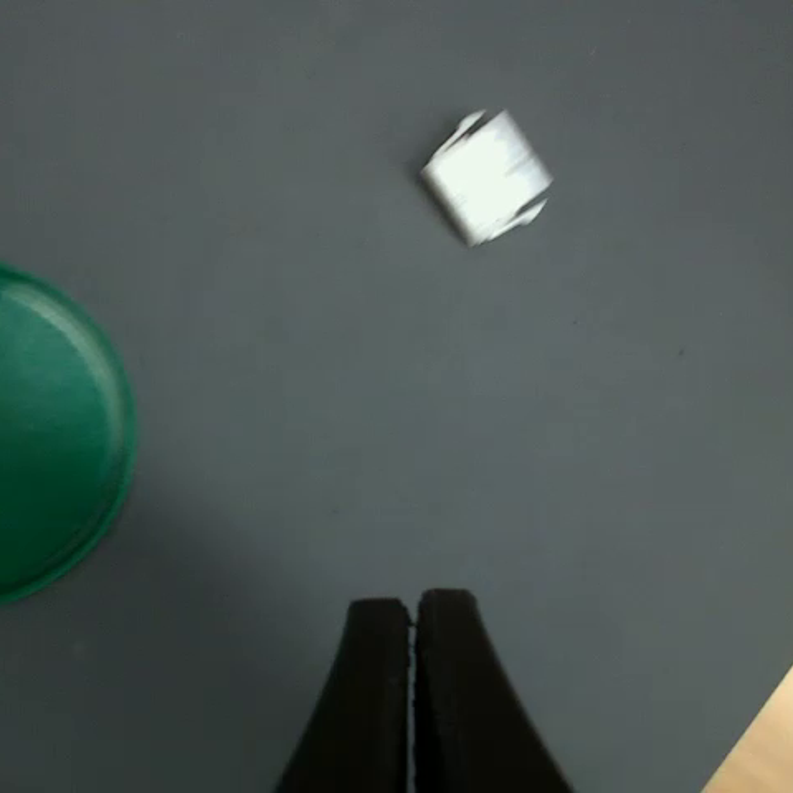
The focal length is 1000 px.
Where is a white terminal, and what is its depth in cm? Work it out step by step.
Position in the image: (484, 175)
Edges: (454, 131), (517, 226)
Span in the image = √((517 - 454)² + (226 - 131)²) = 114 px
Real span ≈ 3.0 cm
Depth = focal length × real span / span in the image = 1000 × 3.0 / 114 = 26.3 cm
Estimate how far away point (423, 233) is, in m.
0.273
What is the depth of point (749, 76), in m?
0.283
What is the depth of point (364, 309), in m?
0.272
